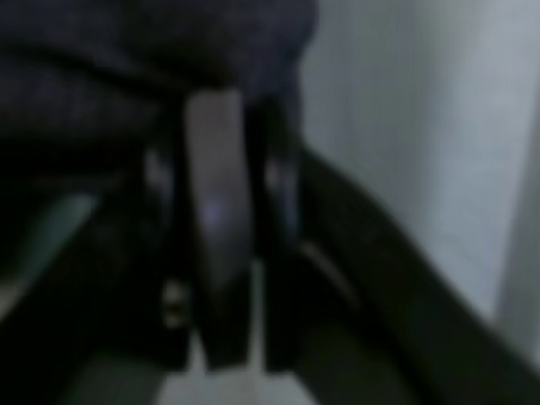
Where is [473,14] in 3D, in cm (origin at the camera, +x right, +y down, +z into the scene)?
(5.6, -5.2, 18.3)

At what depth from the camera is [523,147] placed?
0.185 metres

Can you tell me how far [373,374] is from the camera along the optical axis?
72mm

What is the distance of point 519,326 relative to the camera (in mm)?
187

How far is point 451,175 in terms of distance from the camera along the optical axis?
7.27 inches

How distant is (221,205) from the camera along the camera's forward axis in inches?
3.88

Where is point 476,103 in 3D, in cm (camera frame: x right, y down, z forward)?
(5.7, -2.8, 18.4)

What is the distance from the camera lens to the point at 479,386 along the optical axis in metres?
0.062

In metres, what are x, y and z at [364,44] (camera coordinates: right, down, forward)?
(0.026, -0.044, 0.182)

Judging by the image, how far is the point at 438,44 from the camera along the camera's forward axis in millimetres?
183

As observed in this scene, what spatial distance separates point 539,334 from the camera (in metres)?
0.188

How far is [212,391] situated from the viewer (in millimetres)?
185
